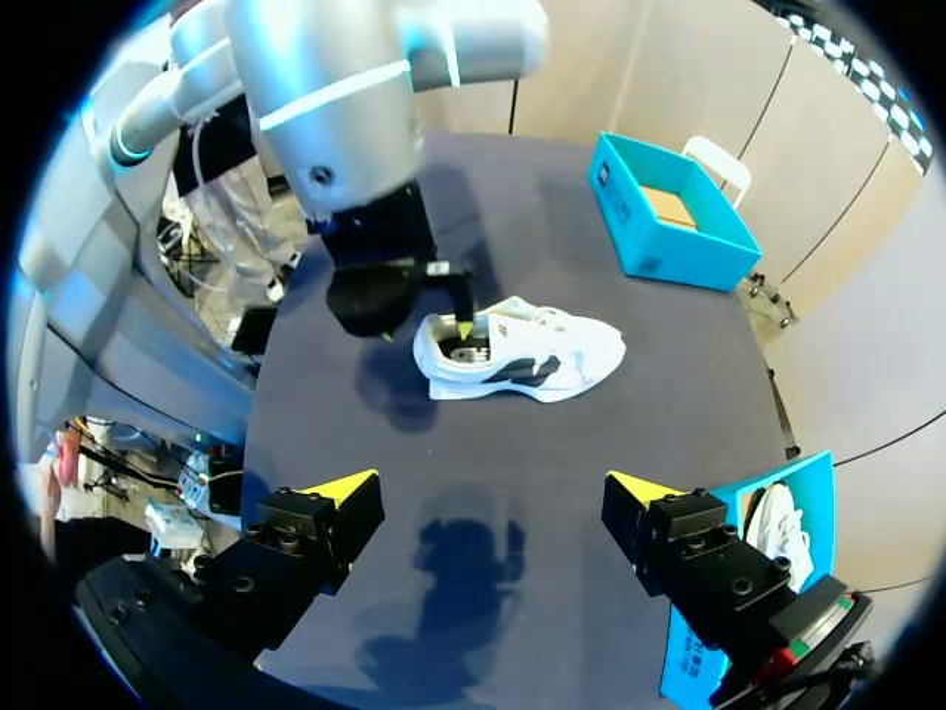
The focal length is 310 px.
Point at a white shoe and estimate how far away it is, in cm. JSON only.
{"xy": [521, 357], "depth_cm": 35.2}
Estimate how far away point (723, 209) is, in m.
0.528
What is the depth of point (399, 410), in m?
0.410
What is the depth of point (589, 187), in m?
0.667
